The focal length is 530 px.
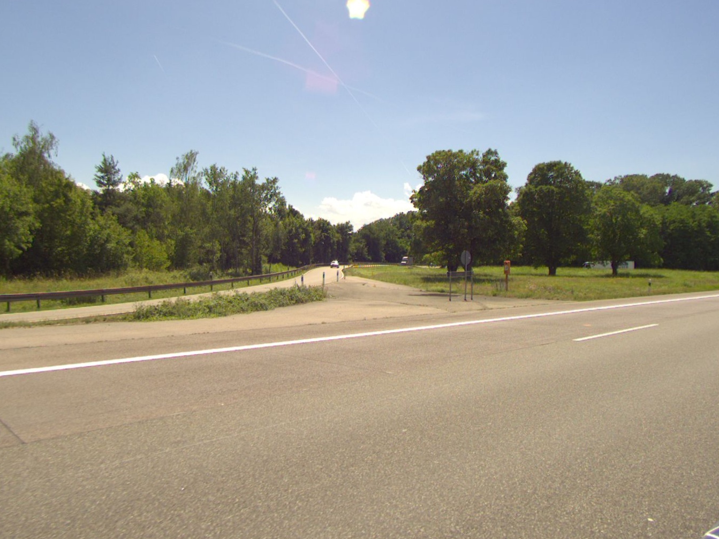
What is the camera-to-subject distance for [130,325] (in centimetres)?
1395

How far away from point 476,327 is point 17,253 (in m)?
30.8

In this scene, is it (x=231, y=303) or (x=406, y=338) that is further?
(x=231, y=303)

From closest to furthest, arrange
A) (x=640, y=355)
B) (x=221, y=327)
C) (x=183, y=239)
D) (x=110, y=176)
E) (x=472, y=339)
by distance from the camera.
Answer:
1. (x=640, y=355)
2. (x=472, y=339)
3. (x=221, y=327)
4. (x=110, y=176)
5. (x=183, y=239)

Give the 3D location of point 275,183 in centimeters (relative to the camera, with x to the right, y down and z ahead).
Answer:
(-980, -963, 6107)

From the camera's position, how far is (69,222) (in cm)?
3841

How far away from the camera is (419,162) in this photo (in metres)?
55.0

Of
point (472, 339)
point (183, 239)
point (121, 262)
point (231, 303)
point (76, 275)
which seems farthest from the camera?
point (183, 239)

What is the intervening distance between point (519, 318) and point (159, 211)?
5330cm

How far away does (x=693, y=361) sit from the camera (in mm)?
9497

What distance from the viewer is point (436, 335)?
1264 cm

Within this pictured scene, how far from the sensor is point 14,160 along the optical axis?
120ft

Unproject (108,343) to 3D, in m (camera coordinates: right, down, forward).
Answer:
(-5.18, 1.48, 10.46)

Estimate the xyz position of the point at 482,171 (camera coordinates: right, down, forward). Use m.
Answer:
(12.04, -9.47, 54.89)

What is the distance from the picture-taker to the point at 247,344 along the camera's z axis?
11.1 metres

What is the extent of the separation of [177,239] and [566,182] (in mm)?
57241

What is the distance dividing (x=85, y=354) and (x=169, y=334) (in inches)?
131

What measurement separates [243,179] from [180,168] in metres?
7.73

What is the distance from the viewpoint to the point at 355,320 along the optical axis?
16207 millimetres

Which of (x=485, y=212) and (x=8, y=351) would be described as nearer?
(x=8, y=351)

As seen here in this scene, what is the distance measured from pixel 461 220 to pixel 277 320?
3606 cm

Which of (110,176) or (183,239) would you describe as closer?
(110,176)

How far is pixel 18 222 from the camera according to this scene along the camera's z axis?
3109 centimetres
